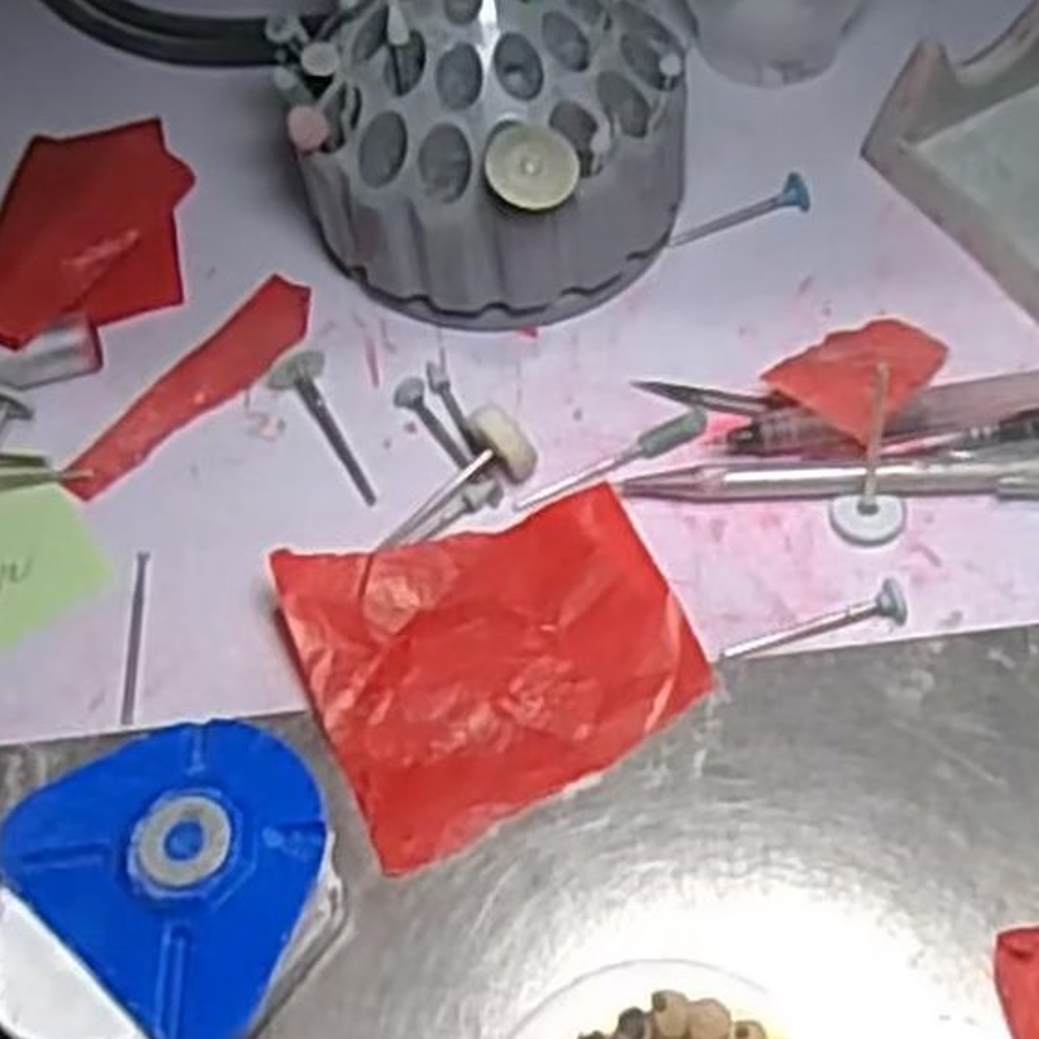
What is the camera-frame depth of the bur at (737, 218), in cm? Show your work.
Edge pixels: (672, 236), (810, 195)
Physical size parallel to the image plane: about 4.0 cm
Apparent size = sqrt((810 - 672)^2 + (236 - 195)^2) = 144 px
Focal length: about 1450 px
Depth = focal length * physical size / apparent size = 1450 * 4.0 / 144 = 40.3 cm
